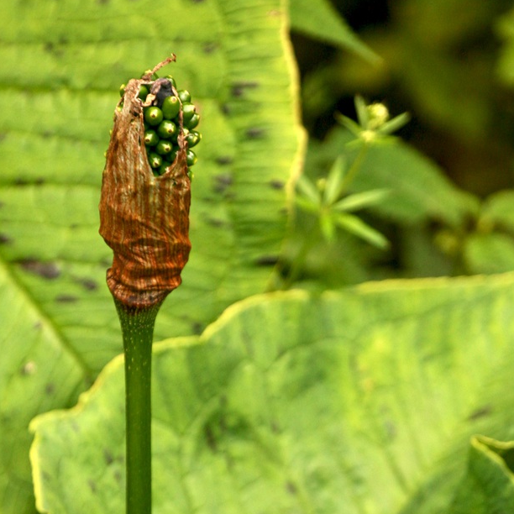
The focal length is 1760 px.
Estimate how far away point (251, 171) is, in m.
0.79
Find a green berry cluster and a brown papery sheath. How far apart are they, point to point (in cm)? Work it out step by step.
Green berry cluster: pixel (168, 125), depth ≈ 54.0 cm
Brown papery sheath: pixel (144, 209), depth ≈ 55.7 cm
Offset in the image plane ≈ 2.6 cm
Depth offset = 55.7 - 54.0 = 1.7 cm
Distance = sqrt(offset in the image plane^2 + depth offset^2) = sqrt(2.6^2 + 1.7^2) = 3.1 cm
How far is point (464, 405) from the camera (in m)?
0.79
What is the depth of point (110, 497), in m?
0.72
